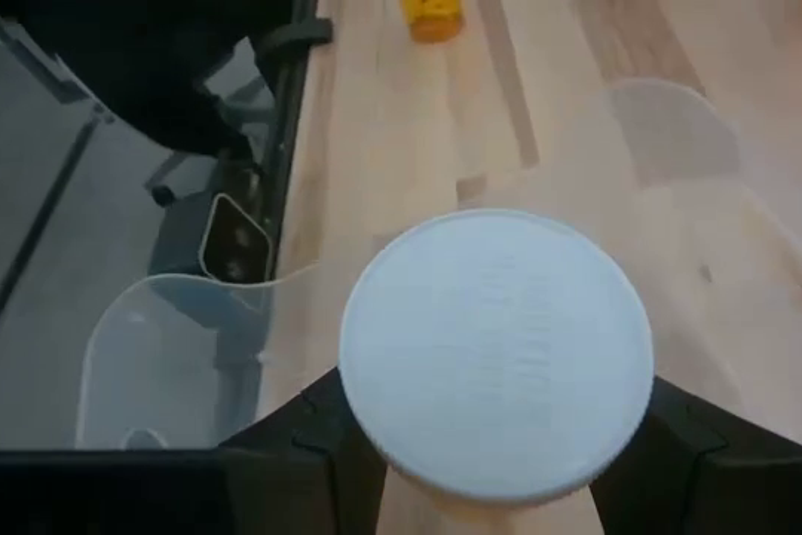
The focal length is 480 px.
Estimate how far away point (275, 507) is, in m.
0.044
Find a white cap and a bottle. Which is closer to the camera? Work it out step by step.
White cap: at (496, 347), depth ≈ 6.3 cm
Bottle: at (429, 21), depth ≈ 31.7 cm
Comparison: 6.3 < 31.7
Closer: white cap
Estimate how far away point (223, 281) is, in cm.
20.4
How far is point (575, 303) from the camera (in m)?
0.066
